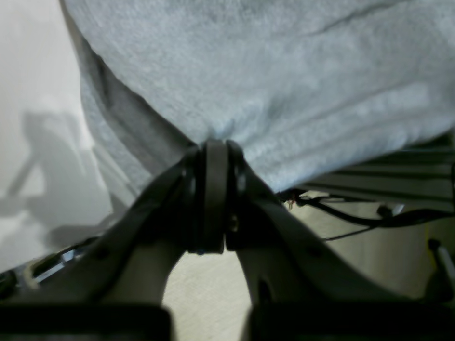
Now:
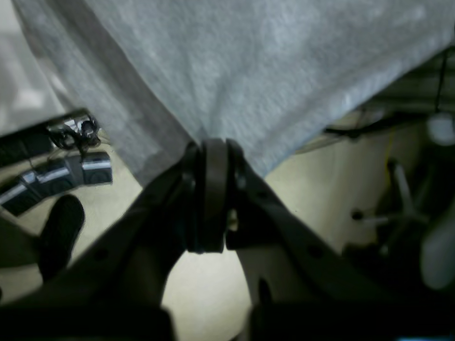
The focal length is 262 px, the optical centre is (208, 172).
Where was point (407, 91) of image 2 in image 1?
[425, 192]
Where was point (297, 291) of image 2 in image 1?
on the gripper
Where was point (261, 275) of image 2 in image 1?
on the gripper
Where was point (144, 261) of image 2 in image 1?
on the gripper
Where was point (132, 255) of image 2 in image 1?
on the gripper
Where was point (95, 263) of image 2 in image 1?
on the gripper
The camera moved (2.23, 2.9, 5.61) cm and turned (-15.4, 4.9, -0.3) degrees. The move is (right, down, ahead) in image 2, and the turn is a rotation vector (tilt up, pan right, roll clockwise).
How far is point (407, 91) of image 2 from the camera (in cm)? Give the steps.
Match in image 1: (425, 192)
Lens distortion: small
Corrected for the turn = (425, 192) rotated by (15.4, -4.9, 0.3) degrees = (393, 123)
Parallax in y = 123 - 91 = 32 px
Pixels from centre = 123 - 172 = -49 px
Depth = (focal length × move down - pixels from centre × move ahead) / parallax = (262 × 2.9 - (-49) × 5.61) / 32 = (759.8 - (-274.89)) / 32 = 1034.69 / 32 = 32.3 cm
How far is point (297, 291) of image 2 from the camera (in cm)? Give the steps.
Match in image 1: it moves with the camera, so can't triangulate
Depth ≈ 6.1 cm
